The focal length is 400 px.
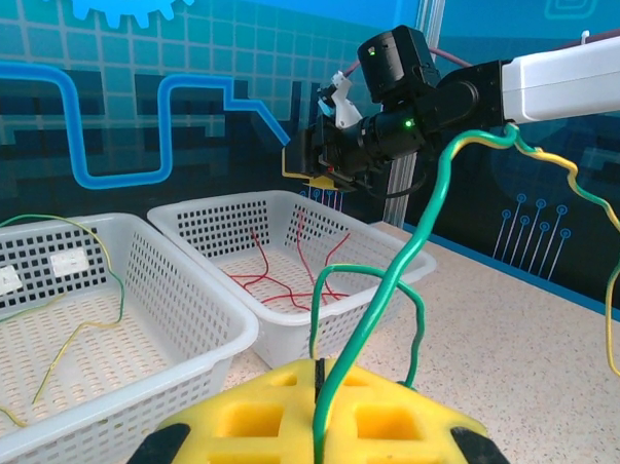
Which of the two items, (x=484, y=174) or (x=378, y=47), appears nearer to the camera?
(x=378, y=47)

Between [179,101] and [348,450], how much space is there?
592 millimetres

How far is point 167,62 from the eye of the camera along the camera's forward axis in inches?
21.40

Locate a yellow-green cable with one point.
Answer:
(122, 298)

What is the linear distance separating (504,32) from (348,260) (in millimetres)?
523

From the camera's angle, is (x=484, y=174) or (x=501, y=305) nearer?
(x=501, y=305)

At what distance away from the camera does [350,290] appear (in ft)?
1.98

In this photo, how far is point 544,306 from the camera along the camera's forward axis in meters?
0.64

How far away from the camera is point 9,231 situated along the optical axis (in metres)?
0.48

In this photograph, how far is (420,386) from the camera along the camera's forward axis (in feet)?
1.46

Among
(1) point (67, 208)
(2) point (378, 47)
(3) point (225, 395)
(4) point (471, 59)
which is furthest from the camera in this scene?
(4) point (471, 59)

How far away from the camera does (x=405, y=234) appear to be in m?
0.87

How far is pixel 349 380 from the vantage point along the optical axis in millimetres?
79

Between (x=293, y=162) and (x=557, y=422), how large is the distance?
0.41m

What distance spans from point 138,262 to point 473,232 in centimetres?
65.8

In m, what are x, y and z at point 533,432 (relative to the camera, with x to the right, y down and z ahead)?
(0.225, 0.203, 0.396)

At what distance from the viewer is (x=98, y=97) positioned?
0.50 metres

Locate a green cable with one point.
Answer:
(428, 210)

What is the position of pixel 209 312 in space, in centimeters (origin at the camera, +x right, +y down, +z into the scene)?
(-10.0, 8.0, 39.6)
